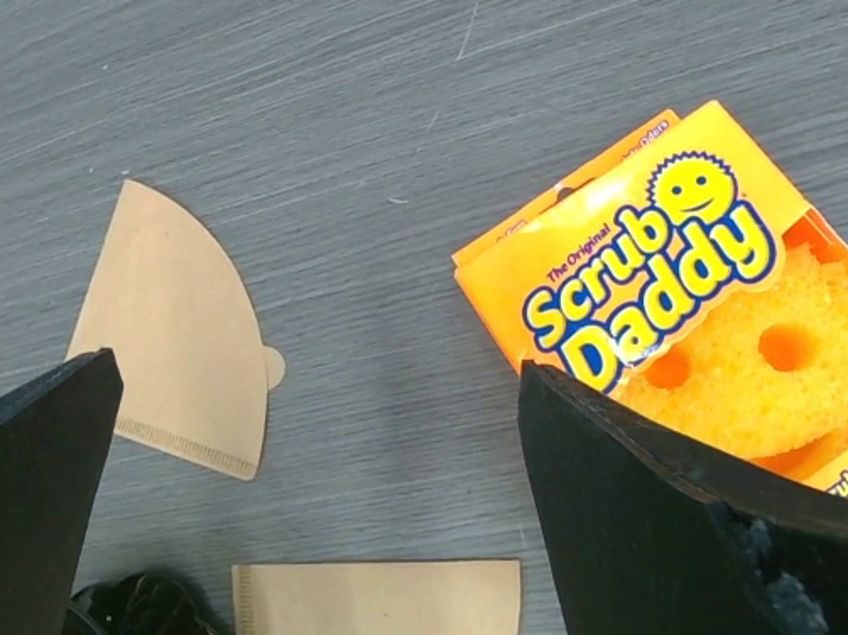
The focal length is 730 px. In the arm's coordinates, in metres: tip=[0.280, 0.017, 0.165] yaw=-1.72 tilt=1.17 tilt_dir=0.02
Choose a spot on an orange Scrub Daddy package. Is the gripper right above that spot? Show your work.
Orange Scrub Daddy package: pixel (668, 279)
Spot straight below the gripper: (459, 426)
Gap right in the picture ≈ 0.078 m
Gap up in the picture ≈ 0.042 m
Picture right, in the arm's axes = (cos(yaw), sin(yaw)) = (cos(-1.72), sin(-1.72)) = (-0.149, -0.989)
Picture up, in the arm's axes = (-sin(yaw), cos(yaw)) = (0.989, -0.149)
Move = gap right × picture right + gap up × picture up = 0.078 × (-0.149, -0.989) + 0.042 × (0.989, -0.149) = (0.030, -0.083) m
New position = tip + move = (0.280, 0.017) + (0.030, -0.083) = (0.310, -0.066) m
Distance to move = √(0.030² + (-0.083)²) = 0.088 m
Lined up (within 0.02 m)? 0.088 ≥ 0.02, so no
